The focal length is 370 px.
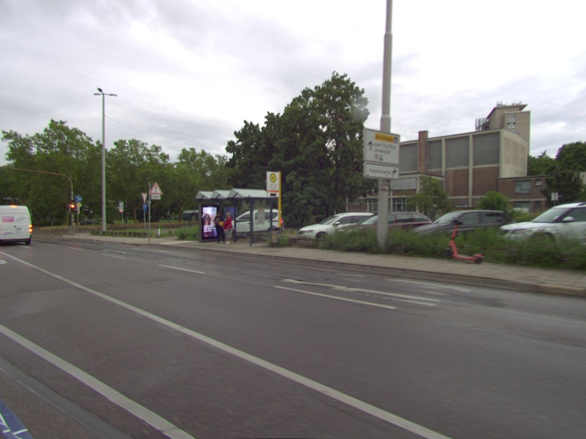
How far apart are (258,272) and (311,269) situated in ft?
5.63

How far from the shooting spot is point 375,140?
12599mm

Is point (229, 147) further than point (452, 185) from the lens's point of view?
No

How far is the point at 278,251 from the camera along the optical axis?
15327 millimetres

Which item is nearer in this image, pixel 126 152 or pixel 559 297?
pixel 559 297

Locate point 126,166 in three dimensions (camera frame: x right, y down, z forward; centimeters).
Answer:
(-2924, -907, 6332)

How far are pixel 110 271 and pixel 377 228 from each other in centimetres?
927

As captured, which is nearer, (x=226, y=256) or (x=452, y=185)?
(x=226, y=256)

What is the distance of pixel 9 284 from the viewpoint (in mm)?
9048

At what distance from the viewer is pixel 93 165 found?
5228 centimetres

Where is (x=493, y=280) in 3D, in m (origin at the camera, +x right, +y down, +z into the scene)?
(4.43, 1.32, 8.26)

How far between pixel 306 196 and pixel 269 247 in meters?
23.5

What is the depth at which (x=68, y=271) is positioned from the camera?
11.7 m

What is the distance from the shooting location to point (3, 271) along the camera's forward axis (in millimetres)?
11704

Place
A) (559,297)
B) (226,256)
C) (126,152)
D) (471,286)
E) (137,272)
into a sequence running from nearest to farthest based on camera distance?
(559,297) < (471,286) < (137,272) < (226,256) < (126,152)

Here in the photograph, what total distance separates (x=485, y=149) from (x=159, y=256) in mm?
66751

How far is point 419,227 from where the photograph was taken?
12.7m

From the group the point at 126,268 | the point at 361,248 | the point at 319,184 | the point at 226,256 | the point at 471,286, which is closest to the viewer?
the point at 471,286

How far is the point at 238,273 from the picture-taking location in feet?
35.2

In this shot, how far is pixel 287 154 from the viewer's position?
166 ft

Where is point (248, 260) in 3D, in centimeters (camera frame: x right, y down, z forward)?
(-175, 155, 1417)

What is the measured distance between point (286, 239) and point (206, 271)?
5866mm

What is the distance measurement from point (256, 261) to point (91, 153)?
156 ft
